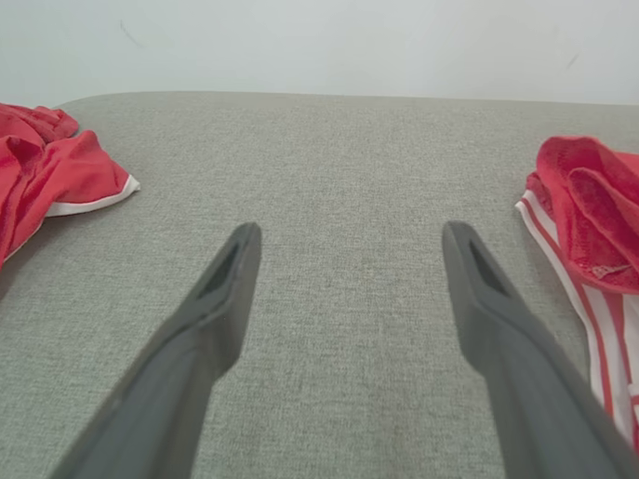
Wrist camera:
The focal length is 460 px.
> The spot at pixel column 259, row 391 or the spot at pixel column 9, row 54, farther from camera?
the spot at pixel column 9, row 54
> what's the real distance the spot at pixel column 9, row 54 to the spot at pixel column 500, row 29
Measure in centimetres.
66.5 cm
> Guess how far the spot at pixel column 363, row 222 is from the lens. Measure in centimetres.
26.1 cm
> The spot at pixel column 53, row 99 and the spot at pixel column 500, row 29: which one is nearer to the camera?
the spot at pixel column 500, row 29
